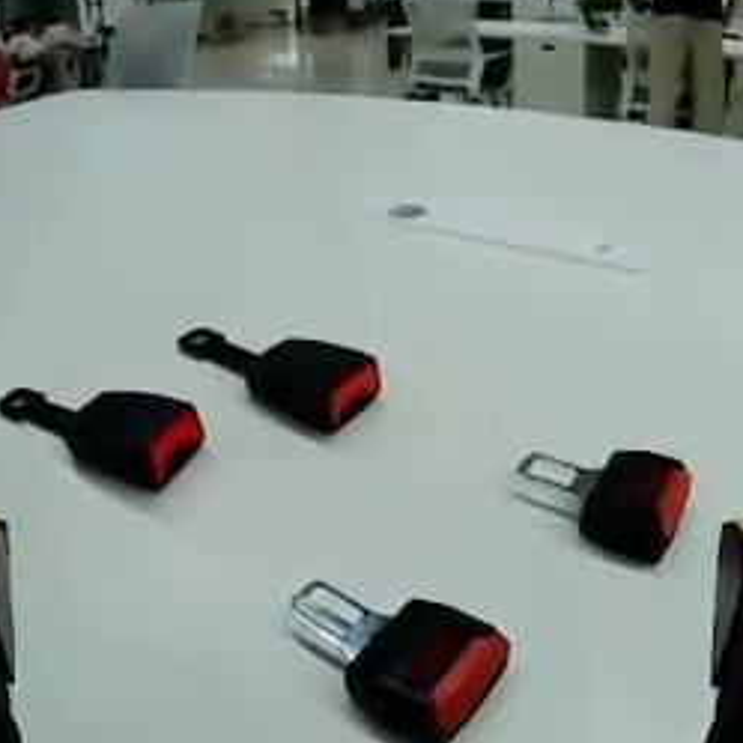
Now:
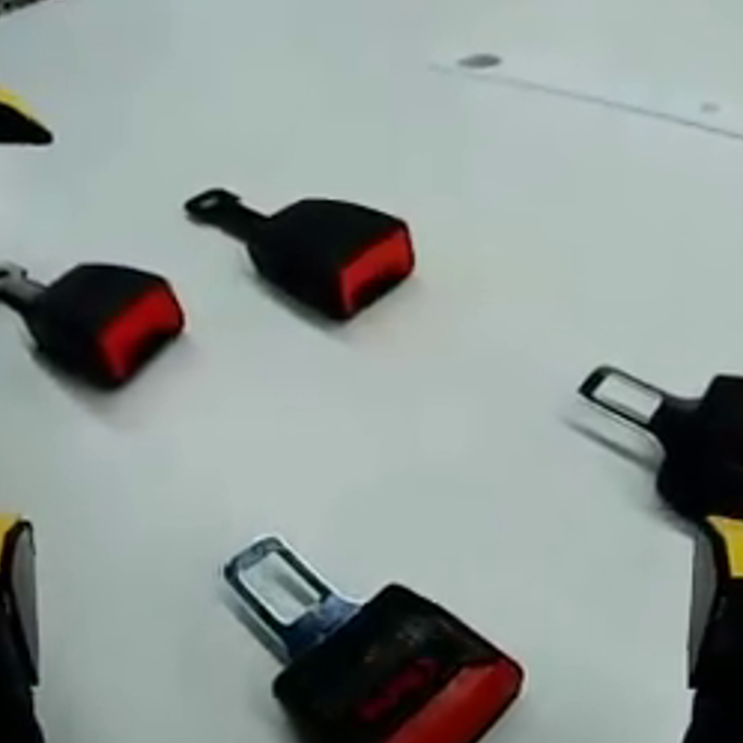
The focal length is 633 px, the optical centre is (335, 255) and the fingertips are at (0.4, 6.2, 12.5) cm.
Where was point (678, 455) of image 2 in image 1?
[592, 507]
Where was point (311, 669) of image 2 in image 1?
[369, 657]
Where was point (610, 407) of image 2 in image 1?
[539, 480]
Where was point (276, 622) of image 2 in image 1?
[330, 637]
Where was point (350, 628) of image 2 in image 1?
[389, 629]
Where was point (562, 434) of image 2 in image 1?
[505, 501]
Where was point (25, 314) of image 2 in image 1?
[57, 432]
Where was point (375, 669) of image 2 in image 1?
[414, 648]
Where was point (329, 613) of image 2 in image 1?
[370, 624]
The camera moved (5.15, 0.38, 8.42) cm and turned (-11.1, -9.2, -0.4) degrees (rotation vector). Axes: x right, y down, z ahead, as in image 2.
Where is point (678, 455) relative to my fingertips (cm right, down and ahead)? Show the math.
Match in image 1: (592, 507)
Lens distortion: too large to triangulate
Depth ≈ 17.5 cm
Right of the camera ≈ 11.1 cm
Down from the camera ≈ 6.5 cm
Offset = (right, down, depth) - fingertips = (11.1, 6.5, 17.5) - (0.4, 6.2, 12.5) = (10.7, 0.3, 5.0) cm
Would closing now pinch that exact spot? no
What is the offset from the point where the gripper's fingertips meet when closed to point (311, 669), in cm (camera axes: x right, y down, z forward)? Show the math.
Match in image 1: (369, 657)
Lens distortion: too large to triangulate
Depth ≈ 13.1 cm
Right of the camera ≈ -0.6 cm
Down from the camera ≈ 10.2 cm
Offset = (right, down, depth) - fingertips = (-0.6, 10.2, 13.1) - (0.4, 6.2, 12.5) = (-1.0, 4.0, 0.6) cm
Would closing now pinch that exact spot? no
